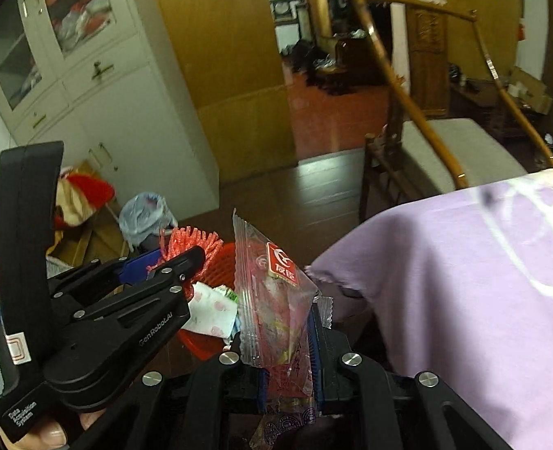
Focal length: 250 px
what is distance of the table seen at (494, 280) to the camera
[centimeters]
11.9 cm
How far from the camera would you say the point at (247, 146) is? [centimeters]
151.9 cm
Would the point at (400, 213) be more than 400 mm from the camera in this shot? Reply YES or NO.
NO
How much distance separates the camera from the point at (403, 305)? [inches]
6.0 in
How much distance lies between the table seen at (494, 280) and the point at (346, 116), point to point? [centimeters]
232.7 cm
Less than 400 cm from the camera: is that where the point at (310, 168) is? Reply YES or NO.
YES
